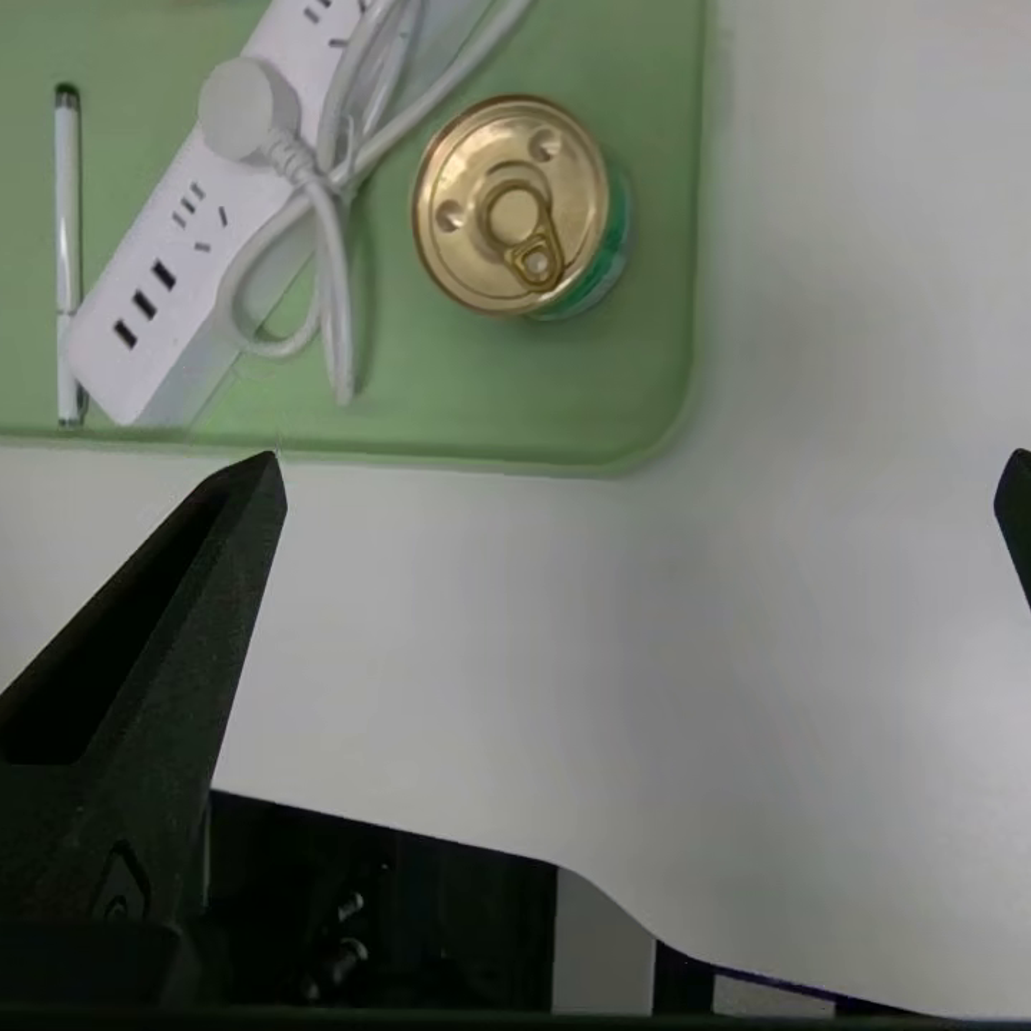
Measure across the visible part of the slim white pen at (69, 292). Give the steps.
Actual size ~ 13.9 cm
Edges: (68, 86), (71, 425)
Size in the image = sqrt((71 - 68)**2 + (425 - 86)**2) = 339 px
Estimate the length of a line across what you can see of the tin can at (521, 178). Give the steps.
Actual size ~ 6.4 cm
Edges: (521, 96), (521, 315)
Size in the image = 315 - 96 = 219 px
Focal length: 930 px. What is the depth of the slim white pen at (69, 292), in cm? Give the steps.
Distance = focal length * actual size / size in the image = 930 * 13.9 / 339 = 38.1 cm
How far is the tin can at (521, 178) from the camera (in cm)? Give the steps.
Distance = focal length * actual size / size in the image = 930 * 6.4 / 219 = 27.2 cm
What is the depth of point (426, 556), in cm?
34.4
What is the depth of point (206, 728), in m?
0.094
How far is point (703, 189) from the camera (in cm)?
29.5
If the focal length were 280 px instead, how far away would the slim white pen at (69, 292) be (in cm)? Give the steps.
Distance = focal length * actual size / size in the image = 280 * 13.9 / 339 = 11.5 cm
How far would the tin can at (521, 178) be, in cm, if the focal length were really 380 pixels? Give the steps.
Distance = focal length * actual size / size in the image = 380 * 6.4 / 219 = 11.1 cm
